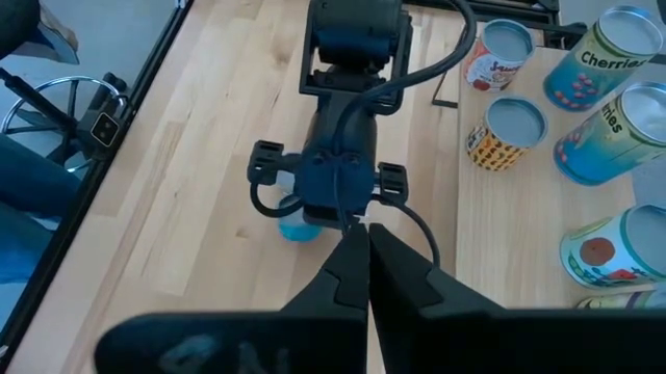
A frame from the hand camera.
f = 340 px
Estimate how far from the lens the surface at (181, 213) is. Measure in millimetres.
512 mm.
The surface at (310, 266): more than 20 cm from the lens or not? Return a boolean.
True
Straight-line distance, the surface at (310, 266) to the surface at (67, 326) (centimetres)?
33.7 cm.
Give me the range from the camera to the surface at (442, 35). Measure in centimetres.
66.5 cm.
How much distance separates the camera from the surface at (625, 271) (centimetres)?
28.4 cm.
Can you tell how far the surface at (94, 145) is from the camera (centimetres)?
52.8 cm.
